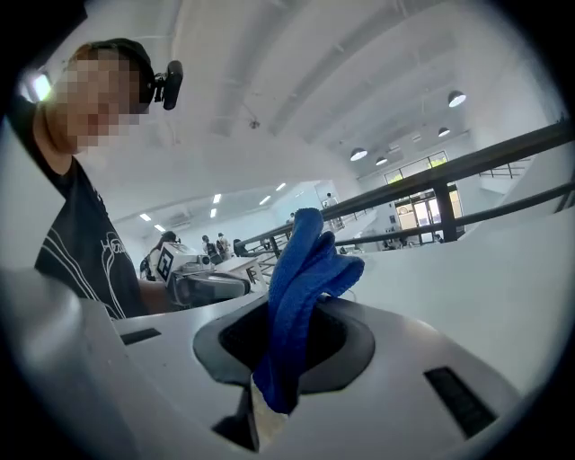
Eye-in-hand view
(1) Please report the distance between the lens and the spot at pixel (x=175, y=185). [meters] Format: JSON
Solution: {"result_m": 2.54}
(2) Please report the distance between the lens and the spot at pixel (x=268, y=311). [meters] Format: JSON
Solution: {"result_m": 0.09}
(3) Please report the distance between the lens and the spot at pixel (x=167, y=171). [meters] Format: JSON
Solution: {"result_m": 2.34}
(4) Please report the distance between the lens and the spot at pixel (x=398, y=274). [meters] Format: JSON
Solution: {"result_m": 0.32}
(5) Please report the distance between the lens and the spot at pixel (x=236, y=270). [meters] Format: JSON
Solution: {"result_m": 1.66}
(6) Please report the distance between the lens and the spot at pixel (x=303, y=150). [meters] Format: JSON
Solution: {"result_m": 4.21}
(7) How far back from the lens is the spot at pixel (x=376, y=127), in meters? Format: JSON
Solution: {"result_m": 3.56}
